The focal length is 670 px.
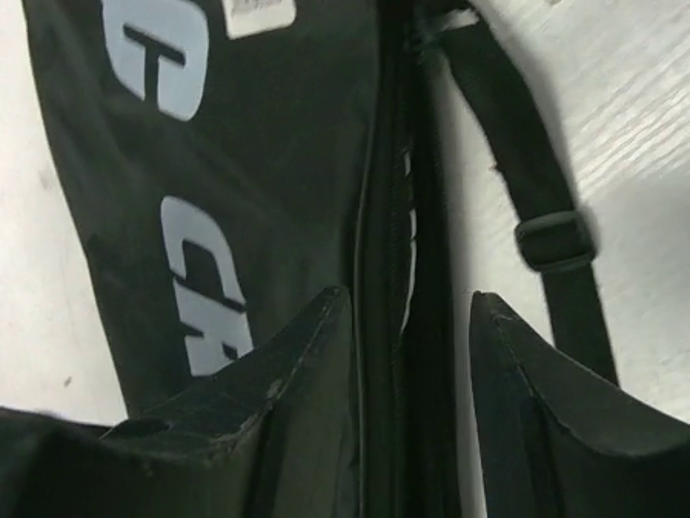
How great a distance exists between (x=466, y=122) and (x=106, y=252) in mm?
201

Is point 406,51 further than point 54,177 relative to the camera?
No

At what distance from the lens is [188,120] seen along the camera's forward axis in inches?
10.30

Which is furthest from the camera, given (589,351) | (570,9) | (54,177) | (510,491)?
(54,177)

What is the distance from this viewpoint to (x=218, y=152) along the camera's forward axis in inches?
9.96

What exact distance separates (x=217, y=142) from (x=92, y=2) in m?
0.10

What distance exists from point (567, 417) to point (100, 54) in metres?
0.28

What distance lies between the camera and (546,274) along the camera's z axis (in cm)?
20.5

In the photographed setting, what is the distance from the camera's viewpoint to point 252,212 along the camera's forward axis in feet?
0.81

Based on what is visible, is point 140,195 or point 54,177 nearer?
point 140,195

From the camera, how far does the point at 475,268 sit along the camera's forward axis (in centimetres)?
22.2

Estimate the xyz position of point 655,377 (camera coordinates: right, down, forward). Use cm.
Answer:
(9.1, 3.5, 18.9)

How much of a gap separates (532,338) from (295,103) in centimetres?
14.0

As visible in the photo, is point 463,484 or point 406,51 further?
point 463,484

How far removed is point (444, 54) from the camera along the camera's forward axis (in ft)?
0.68

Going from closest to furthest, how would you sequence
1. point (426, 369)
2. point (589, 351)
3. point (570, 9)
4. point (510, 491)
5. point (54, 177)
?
point (510, 491)
point (570, 9)
point (589, 351)
point (426, 369)
point (54, 177)

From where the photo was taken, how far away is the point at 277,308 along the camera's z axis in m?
0.25

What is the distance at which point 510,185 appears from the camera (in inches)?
8.03

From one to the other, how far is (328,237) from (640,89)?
10.6 cm

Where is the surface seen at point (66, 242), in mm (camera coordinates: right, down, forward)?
(-159, -10, 405)

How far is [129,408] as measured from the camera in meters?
0.36

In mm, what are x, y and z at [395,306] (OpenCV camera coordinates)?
(17, 15, 219)
